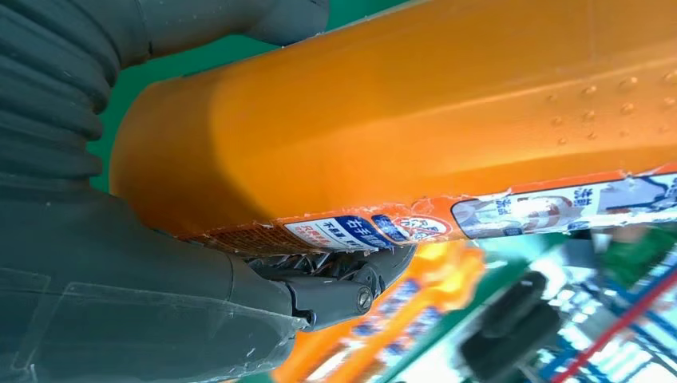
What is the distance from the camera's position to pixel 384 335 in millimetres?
413

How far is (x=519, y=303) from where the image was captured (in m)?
0.723

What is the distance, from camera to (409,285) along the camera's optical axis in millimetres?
360

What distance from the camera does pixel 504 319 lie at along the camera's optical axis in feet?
2.372

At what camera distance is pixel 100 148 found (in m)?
0.200

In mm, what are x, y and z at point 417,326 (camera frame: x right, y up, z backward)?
(105, -172, -449)

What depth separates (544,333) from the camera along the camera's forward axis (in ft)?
2.689

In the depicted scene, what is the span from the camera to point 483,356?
83.3 centimetres

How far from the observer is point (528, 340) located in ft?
2.667

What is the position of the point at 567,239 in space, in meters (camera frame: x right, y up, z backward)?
(0.522, -0.101, -0.775)

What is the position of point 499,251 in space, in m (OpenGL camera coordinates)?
(0.288, -0.100, -0.610)

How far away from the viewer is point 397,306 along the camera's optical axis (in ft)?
1.207

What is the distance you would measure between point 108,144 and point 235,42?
3.79 inches
